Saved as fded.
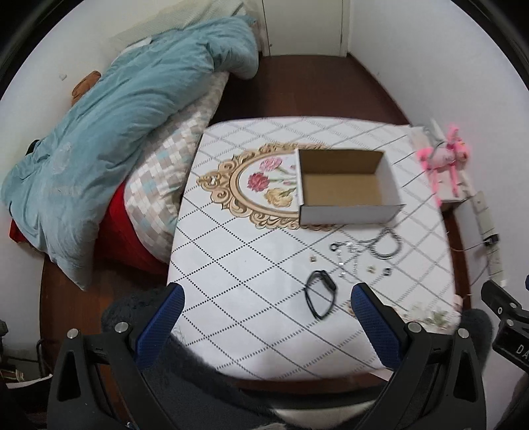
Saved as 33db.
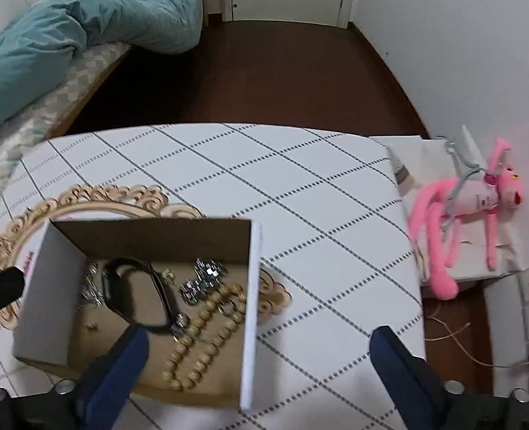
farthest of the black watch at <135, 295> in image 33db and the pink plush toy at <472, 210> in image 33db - the pink plush toy
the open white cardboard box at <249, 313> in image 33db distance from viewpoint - 14.9 centimetres
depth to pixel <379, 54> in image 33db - 133.1 centimetres
